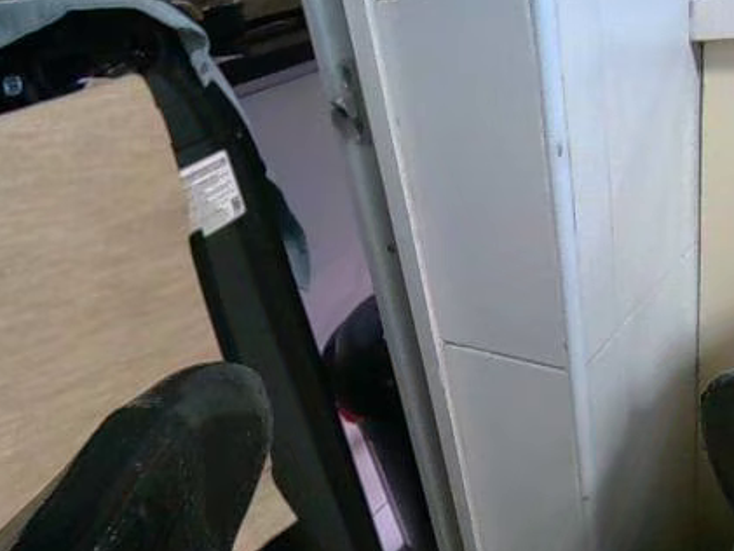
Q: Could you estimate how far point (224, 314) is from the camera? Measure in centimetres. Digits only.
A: 49.9
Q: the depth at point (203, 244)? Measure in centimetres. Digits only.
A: 48.3
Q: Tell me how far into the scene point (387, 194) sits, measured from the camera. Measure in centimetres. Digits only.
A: 52.6
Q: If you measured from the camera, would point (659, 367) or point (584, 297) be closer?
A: point (584, 297)
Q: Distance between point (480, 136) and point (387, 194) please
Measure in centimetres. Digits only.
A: 9.2
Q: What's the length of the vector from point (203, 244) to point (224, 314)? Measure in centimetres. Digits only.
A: 5.1
